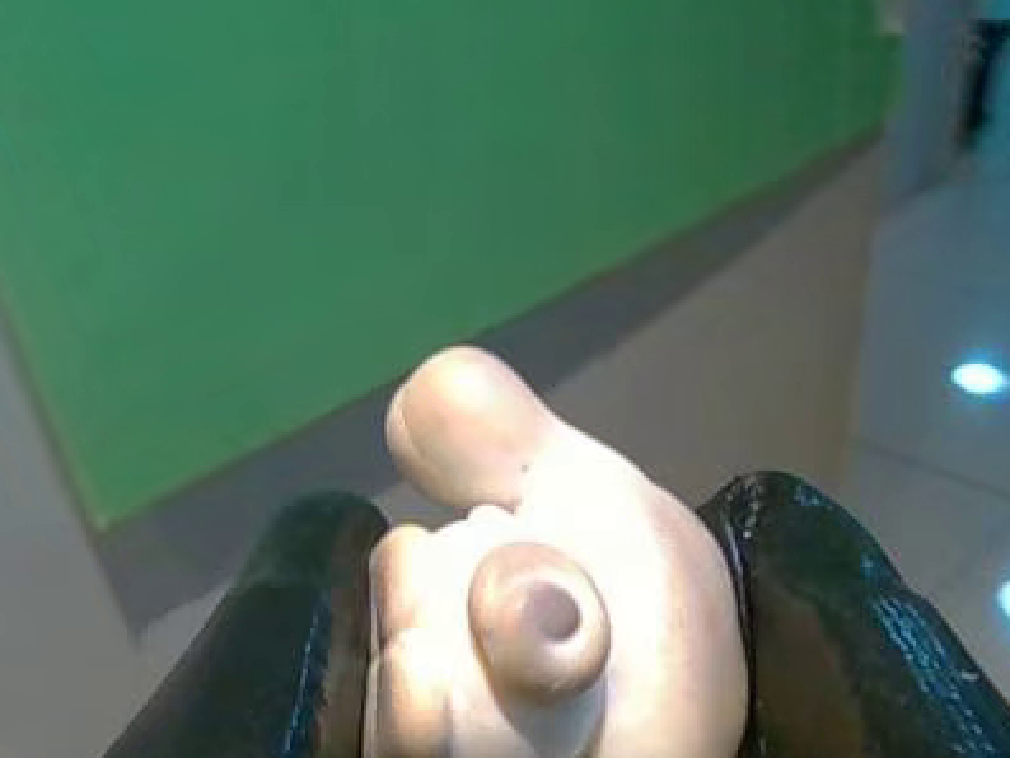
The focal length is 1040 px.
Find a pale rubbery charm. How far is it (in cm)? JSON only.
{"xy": [558, 637], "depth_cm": 7.8}
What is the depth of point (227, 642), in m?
0.073
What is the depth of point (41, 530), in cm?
39.8
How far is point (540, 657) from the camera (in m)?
0.077
